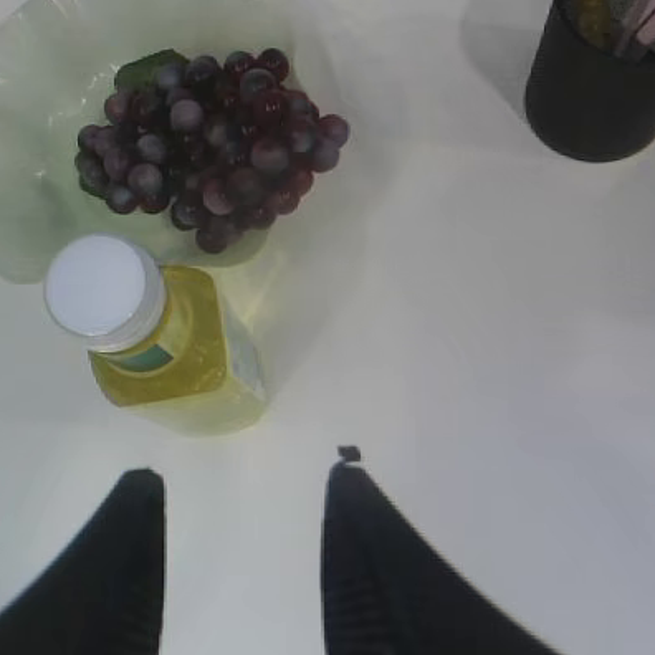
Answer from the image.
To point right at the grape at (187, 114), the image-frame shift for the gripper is up.
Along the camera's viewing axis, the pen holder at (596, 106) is 416 millimetres out.
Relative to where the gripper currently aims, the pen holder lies 182 millimetres right and 24 millimetres up.
